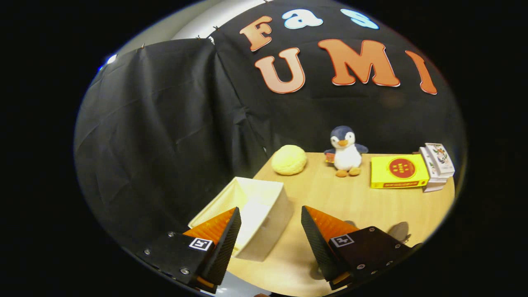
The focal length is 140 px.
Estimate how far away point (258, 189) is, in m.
0.441
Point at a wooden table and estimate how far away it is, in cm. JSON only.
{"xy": [330, 198], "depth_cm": 44.3}
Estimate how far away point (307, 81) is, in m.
0.611
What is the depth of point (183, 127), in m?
0.680
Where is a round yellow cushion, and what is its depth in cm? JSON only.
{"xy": [289, 160], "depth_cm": 60.1}
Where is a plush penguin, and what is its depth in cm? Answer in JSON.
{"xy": [345, 152], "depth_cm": 48.9}
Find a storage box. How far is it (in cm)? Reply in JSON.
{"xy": [264, 231], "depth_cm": 28.1}
